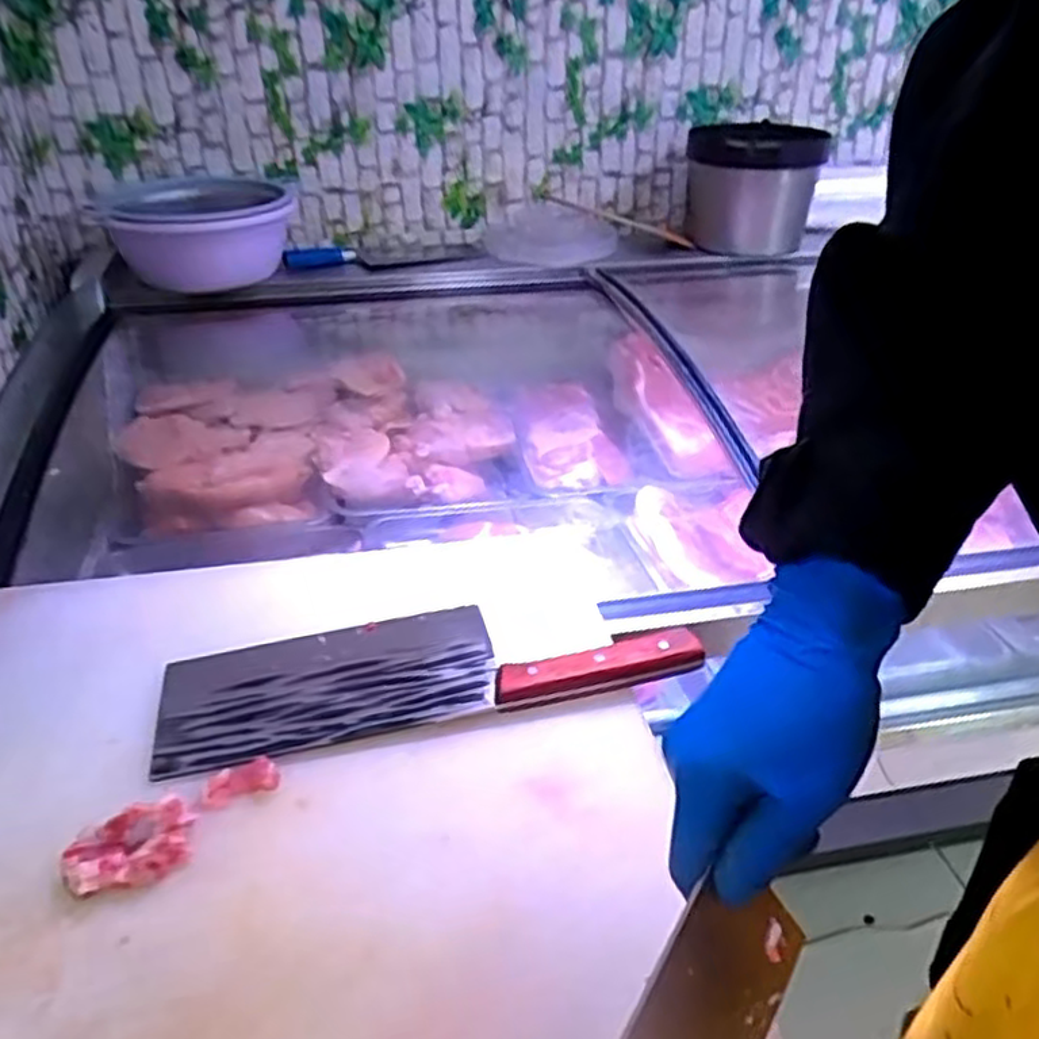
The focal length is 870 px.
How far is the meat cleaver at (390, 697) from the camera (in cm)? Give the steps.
Edges: (151, 746), (696, 635)
Actual span ~ 35.5 cm
Apparent span = sqrt((696 - 151)**2 + (746 - 635)**2) = 556 px
Depth = focal length * actual span / apparent span = 870 * 35.5 / 556 = 55.5 cm
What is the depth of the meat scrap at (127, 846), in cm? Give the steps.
Edges: (64, 882), (196, 817)
Actual span ~ 7.4 cm
Apparent span = sqrt((196 - 64)**2 + (882 - 817)**2) = 147 px
Depth = focal length * actual span / apparent span = 870 * 7.4 / 147 = 43.8 cm
